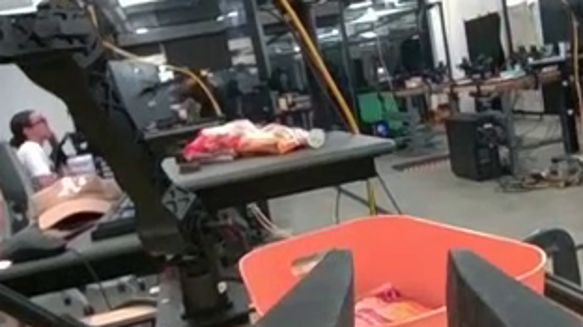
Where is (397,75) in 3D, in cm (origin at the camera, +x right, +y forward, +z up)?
(99.6, 557.7, 82.0)

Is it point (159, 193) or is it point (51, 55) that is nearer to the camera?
point (51, 55)

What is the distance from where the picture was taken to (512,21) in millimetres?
4772

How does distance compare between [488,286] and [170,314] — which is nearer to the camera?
[488,286]

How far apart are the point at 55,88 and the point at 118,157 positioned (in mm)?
99

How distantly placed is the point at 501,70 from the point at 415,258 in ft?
14.923

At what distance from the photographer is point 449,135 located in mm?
4954

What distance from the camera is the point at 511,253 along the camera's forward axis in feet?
1.582

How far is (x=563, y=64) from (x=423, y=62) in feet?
5.677

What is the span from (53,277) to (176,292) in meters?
0.291

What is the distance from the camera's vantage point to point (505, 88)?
4448 mm

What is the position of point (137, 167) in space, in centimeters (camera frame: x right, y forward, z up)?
(-16.9, 68.8, -0.4)

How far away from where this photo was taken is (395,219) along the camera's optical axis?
64.5 centimetres

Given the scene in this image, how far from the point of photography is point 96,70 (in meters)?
0.630

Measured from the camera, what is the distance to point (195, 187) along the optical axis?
1043mm

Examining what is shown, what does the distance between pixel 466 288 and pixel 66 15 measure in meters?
0.583

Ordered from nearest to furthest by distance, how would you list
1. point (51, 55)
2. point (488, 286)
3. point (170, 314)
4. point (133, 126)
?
point (488, 286) → point (51, 55) → point (133, 126) → point (170, 314)

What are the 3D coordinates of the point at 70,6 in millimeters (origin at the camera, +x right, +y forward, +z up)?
(-212, 607, 152)

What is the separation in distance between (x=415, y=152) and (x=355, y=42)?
46.08 inches

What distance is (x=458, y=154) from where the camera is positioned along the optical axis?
15.975 feet

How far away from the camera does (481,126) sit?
4588mm

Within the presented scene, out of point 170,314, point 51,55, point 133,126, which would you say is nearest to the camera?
point 51,55

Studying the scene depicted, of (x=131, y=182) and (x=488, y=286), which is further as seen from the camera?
(x=131, y=182)
